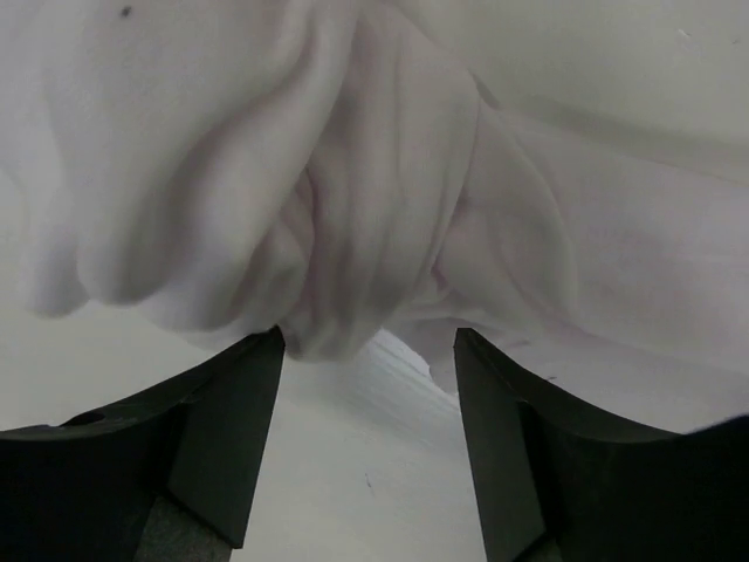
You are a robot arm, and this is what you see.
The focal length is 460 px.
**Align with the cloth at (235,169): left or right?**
Left

